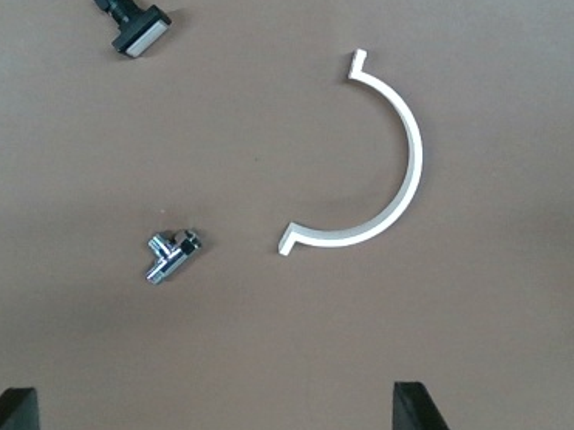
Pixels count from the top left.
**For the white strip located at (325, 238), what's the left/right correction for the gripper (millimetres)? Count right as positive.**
71

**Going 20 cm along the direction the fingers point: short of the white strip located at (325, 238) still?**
yes

